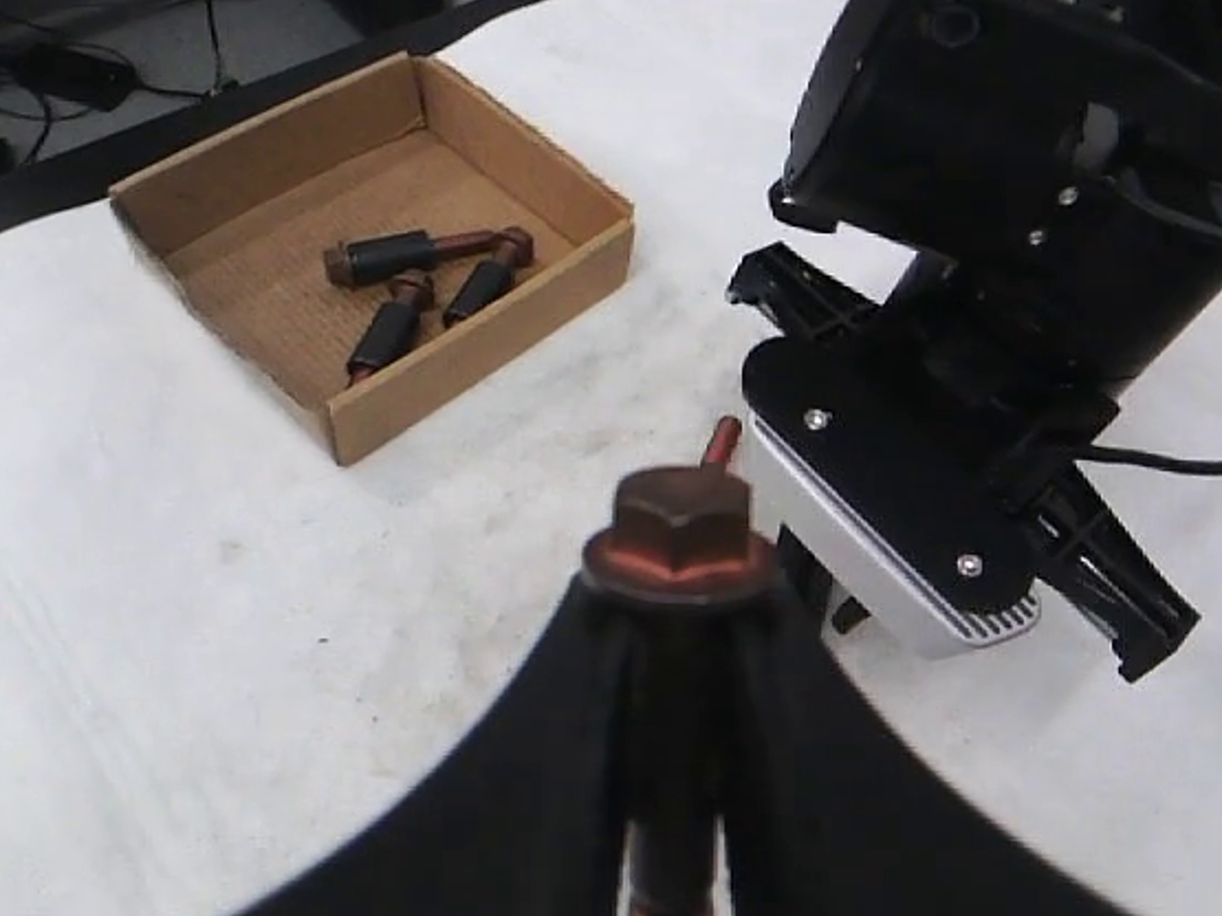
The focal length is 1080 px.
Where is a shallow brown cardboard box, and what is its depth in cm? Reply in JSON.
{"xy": [397, 148], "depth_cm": 53.1}
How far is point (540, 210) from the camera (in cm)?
50.6
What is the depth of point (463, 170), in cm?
52.4
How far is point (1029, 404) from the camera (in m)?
0.257
